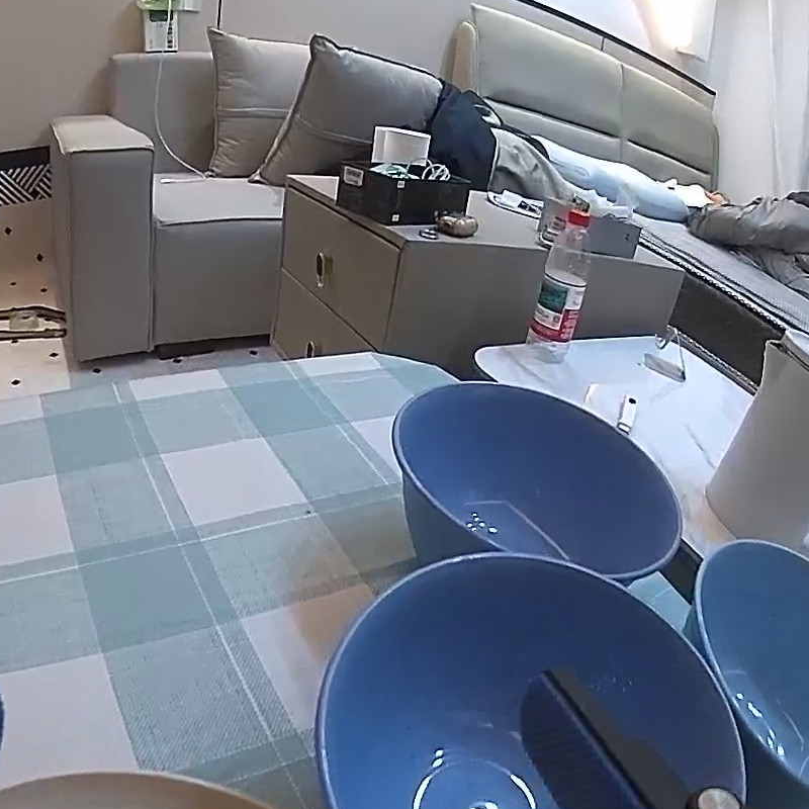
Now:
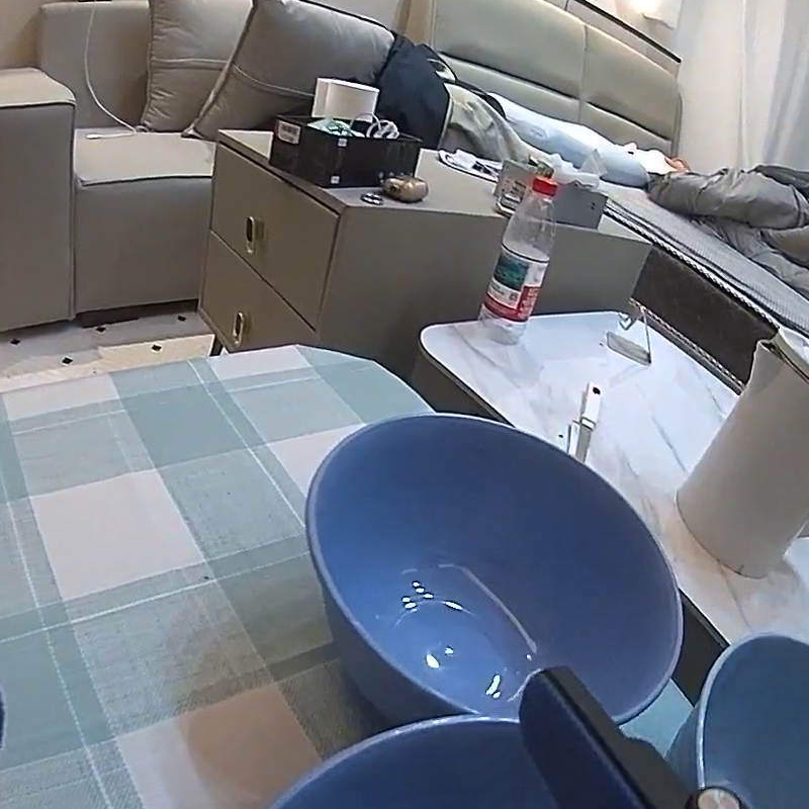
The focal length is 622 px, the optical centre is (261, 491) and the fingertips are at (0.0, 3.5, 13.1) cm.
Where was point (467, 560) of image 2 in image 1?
[517, 499]
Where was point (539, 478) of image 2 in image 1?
[575, 436]
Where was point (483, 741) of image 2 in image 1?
[525, 574]
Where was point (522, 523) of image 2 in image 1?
[559, 469]
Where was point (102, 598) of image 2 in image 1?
[226, 524]
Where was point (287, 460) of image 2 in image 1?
[368, 434]
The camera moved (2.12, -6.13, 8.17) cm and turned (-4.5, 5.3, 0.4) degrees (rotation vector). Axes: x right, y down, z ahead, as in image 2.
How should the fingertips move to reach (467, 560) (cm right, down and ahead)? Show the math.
In image 1: (517, 499)
Lens distortion: small
Corrected for the turn = (517, 499) rotated by (4.5, -5.3, -0.4) degrees = (452, 449)
Parallax in y = 449 − 560 = -111 px
Pixels from centre = 449 − 491 = -42 px
Depth = (focal length × move down − pixels from centre × move ahead) ÷ parallax = (622 × (-6.13) − (-42) × 8.17) ÷ (-111) = (-3812.86 − (-343.14)) ÷ (-111) = -3469.72 ÷ (-111) = 31.3 cm
Right of the camera ≈ 10.9 cm
Down from the camera ≈ 3.6 cm
Offset = (right, down, depth) − fingertips = (10.9, 3.6, 31.3) − (0.0, 3.5, 13.1) = (10.9, 0.1, 18.2) cm
Would the fingertips close on that exact spot? no
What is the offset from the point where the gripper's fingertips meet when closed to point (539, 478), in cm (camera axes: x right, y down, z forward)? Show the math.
In image 1: (575, 436)
Lens distortion: too large to triangulate
Depth ≈ 29.0 cm
Right of the camera ≈ 14.0 cm
Down from the camera ≈ -0.6 cm
Offset = (right, down, depth) − fingertips = (14.0, -0.6, 29.0) − (0.0, 3.5, 13.1) = (14.0, -4.1, 15.9) cm
Would the fingertips close on that exact spot? no
